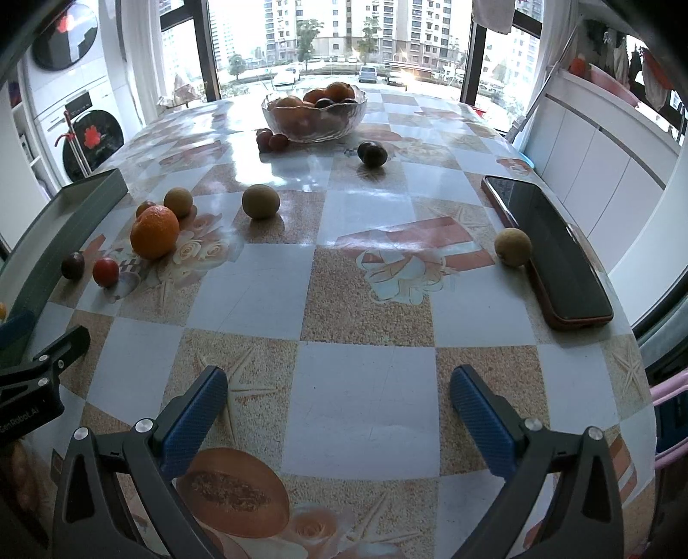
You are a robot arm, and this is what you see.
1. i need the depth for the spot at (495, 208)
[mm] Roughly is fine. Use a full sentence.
From the lens, the spot at (495, 208) is about 189 mm away.
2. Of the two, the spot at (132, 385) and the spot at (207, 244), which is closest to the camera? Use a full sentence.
Weighing the spot at (132, 385) against the spot at (207, 244) for camera distance, the nearer is the spot at (132, 385).
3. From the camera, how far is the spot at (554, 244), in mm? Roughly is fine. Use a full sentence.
The spot at (554, 244) appears at a camera distance of 152 mm.
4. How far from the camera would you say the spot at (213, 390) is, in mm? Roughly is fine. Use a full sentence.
The camera is separated from the spot at (213, 390) by 96 mm.
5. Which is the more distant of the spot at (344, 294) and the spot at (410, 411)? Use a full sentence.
Between the spot at (410, 411) and the spot at (344, 294), the one that lies farther from the camera is the spot at (344, 294).
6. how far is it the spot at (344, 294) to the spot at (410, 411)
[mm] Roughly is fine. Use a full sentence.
The spot at (344, 294) and the spot at (410, 411) sit about 69 mm from each other.
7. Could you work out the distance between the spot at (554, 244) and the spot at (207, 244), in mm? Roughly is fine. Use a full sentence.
Taking depth into account, the spot at (554, 244) and the spot at (207, 244) are 260 mm apart.
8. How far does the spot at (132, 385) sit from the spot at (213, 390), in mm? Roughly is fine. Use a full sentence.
The 3D distance between the spot at (213, 390) and the spot at (132, 385) comes to 64 mm.
